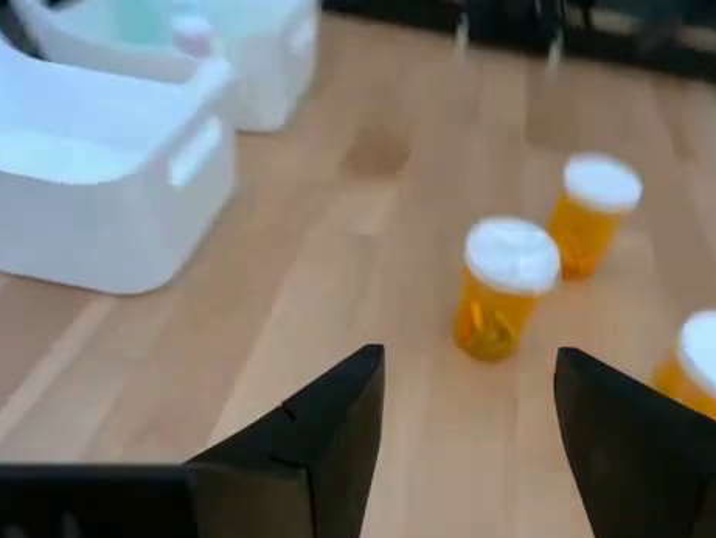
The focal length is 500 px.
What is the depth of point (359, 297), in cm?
29.0
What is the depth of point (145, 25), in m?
0.43
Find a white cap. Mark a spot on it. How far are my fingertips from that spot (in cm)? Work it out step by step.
Where the fingertips would meet: at (472, 373), depth ~ 11.0 cm
White cap: at (511, 251), depth ~ 23.4 cm
Forward = object depth - fingertip depth = 23.4 - 11.0 = 12.4 cm
Right of the fingertips ~ 3.0 cm
Down from the fingertips ~ -3.5 cm
Total distance = sqrt(forward**2 + right**2 + down**2) = sqrt(12.4**2 + 3.0**2 + (-3.5)**2) = 13.2 cm
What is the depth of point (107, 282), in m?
0.26
